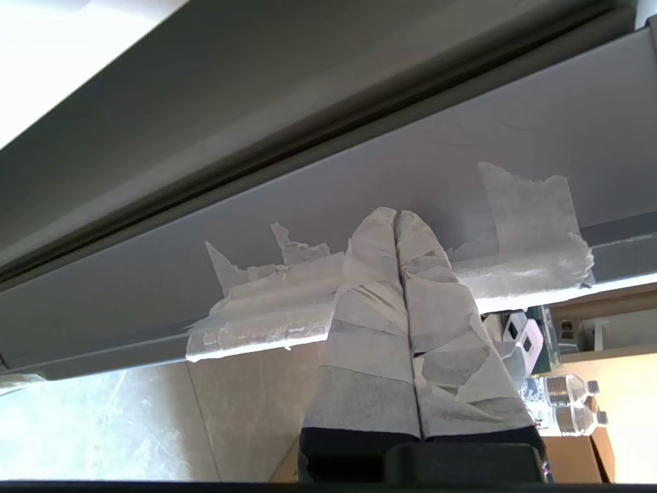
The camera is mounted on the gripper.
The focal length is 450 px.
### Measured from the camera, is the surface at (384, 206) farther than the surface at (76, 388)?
nope

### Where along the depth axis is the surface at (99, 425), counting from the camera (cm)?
108.9

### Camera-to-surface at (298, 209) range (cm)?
17.5

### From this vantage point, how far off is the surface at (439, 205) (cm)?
15.2

